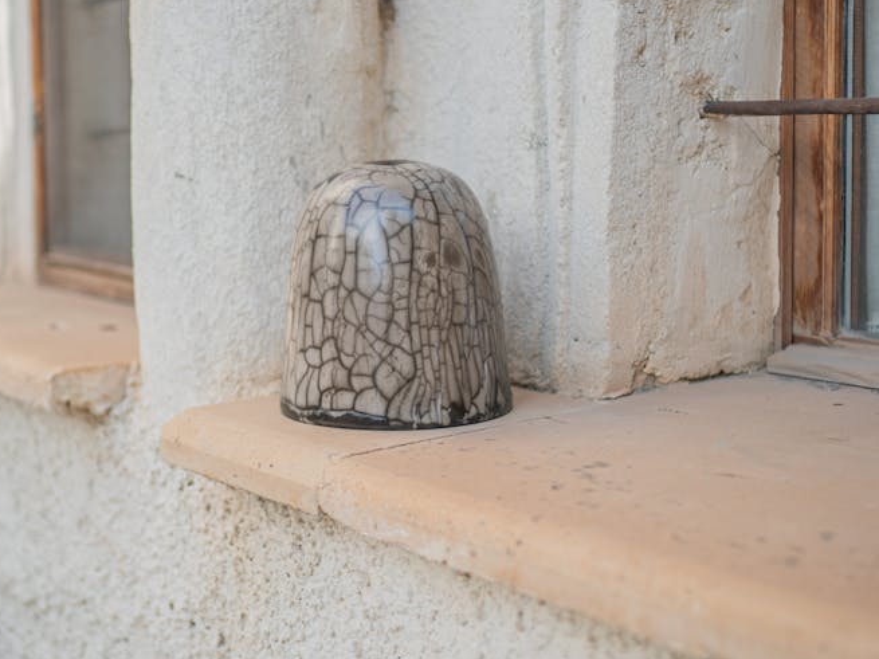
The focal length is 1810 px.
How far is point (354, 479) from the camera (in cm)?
102.4
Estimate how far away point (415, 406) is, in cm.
109.1
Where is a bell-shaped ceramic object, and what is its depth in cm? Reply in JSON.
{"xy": [392, 306], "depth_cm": 107.5}
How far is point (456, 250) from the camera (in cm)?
109.0
